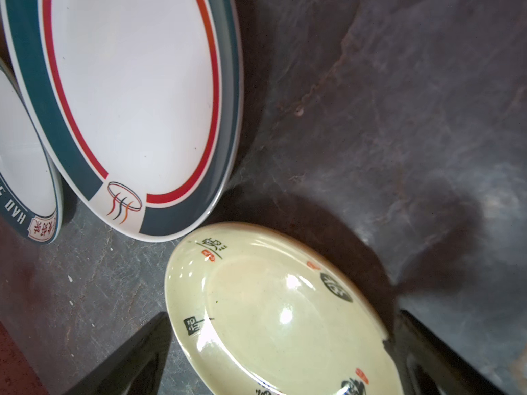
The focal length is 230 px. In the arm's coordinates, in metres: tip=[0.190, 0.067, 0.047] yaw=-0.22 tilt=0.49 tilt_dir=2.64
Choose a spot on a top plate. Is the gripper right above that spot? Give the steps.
Top plate: at (13, 169)
Where the gripper would land: (302, 281)
Offset right in the picture ≈ -0.318 m
Offset up in the picture ≈ 0.026 m
Picture right, in the arm's axes = (cos(yaw), sin(yaw)) = (cos(-0.22), sin(-0.22)) = (0.976, -0.218)
Picture up, in the arm's axes = (-sin(yaw), cos(yaw)) = (0.218, 0.976)
Move = offset right · picture right + offset up · picture up = -0.318 · (0.976, -0.218) + 0.026 · (0.218, 0.976) = (-0.305, 0.095) m
Goal = tip + move = (0.190, 0.067) + (-0.305, 0.095) = (-0.115, 0.162) m
Length of the move = √((-0.305)² + 0.095²) = 0.319 m
Lined up (within 0.02 m)? 0.319 ≥ 0.02, so no
